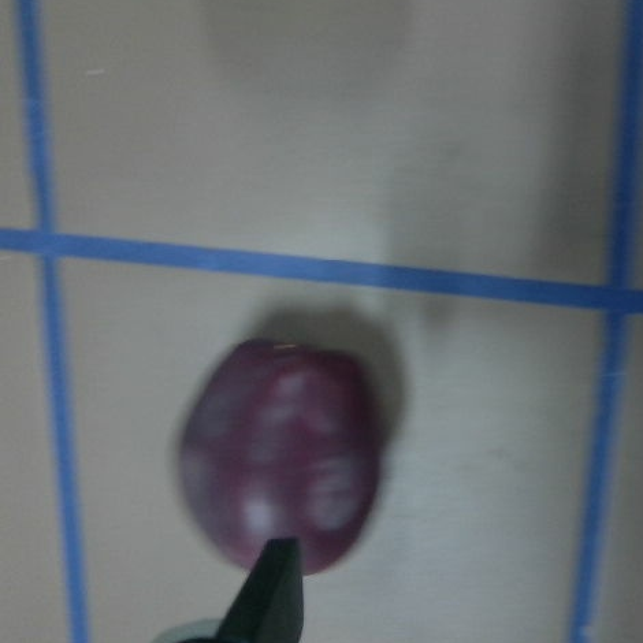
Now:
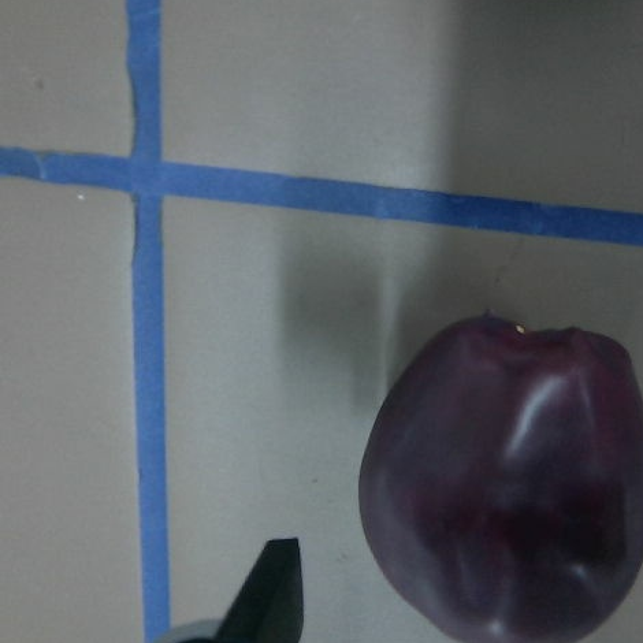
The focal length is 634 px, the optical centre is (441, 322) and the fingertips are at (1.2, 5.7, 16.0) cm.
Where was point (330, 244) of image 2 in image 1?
[177, 289]
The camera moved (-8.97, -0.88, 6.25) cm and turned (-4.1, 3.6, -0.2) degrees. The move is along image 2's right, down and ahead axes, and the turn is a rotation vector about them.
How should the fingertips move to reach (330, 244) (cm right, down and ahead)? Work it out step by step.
Same point in image 1: (177, 289)
Lens distortion: small
Without the rotation = (177, 289) rotated by (4.1, -3.6, 0.2) degrees = (127, 241)
Parallax in x = 127 − 330 = -203 px
Pixels from centre = 127 − 441 = -314 px
Depth = (focal length × move right − pixels from centre × move ahead) / parallax = (634 × (-8.97) − (-314) × 6.25) / (-203) = (-5686.98 − (-1962.5)) / (-203) = -3724.48 / (-203) = 18.3 cm
Right of the camera = (x − centre x) × depth / focal length = (330 − 441) × 18.3 / 634 = -3.2 cm
Down from the camera = (y − centre y) × depth / focal length = (244 − 322) × 18.3 / 634 = -2.3 cm
Offset = (right, down, depth) − fingertips = (-3.2, -2.3, 18.3) − (1.2, 5.7, 16.0) = (-4.4, -8.0, 2.3) cm
Between the fingers? no
